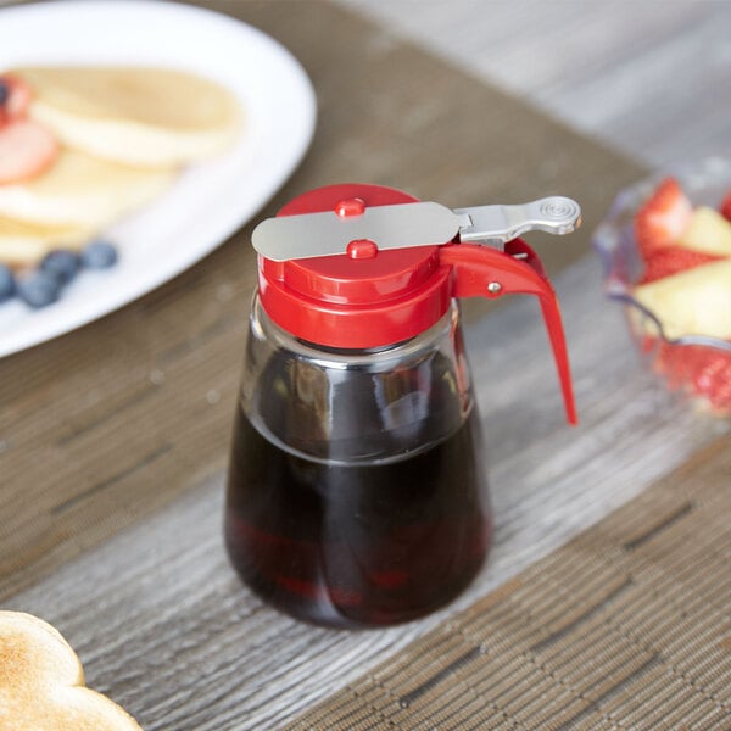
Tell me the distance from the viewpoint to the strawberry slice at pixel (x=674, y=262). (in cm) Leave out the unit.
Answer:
60.4
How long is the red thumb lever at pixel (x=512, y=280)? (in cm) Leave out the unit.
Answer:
6.1
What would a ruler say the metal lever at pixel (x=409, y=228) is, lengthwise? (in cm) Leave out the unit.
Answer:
9.5
